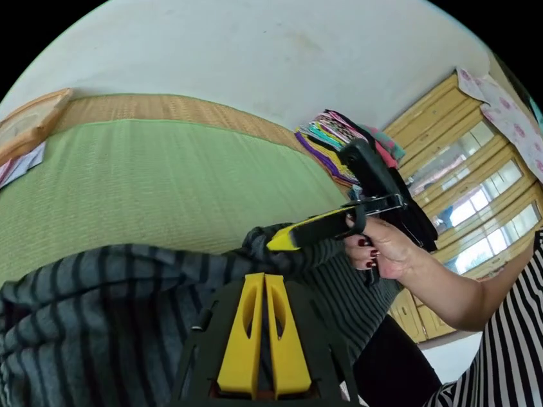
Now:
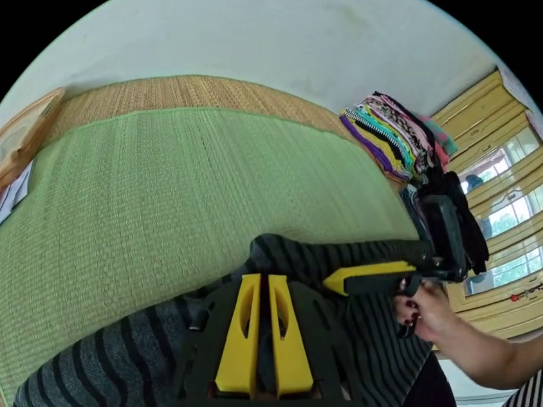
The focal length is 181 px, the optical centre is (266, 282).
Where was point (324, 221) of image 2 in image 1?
[269, 202]
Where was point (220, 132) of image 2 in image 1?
[192, 140]
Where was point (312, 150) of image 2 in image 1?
[263, 156]
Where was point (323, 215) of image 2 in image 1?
[269, 198]
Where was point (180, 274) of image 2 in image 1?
[156, 219]
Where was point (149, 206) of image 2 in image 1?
[138, 179]
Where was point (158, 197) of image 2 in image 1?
[145, 175]
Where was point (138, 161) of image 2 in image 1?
[131, 153]
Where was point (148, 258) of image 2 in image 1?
[135, 209]
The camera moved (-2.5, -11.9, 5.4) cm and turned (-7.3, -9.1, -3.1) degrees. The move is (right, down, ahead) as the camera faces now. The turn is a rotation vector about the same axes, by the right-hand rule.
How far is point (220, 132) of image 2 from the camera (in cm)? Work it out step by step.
In image 1: (192, 140)
Lens distortion: too large to triangulate
Depth by eye: about 25.5 cm
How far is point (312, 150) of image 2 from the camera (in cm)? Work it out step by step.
In image 1: (263, 156)
Lens distortion: too large to triangulate
Depth by eye: about 36.1 cm
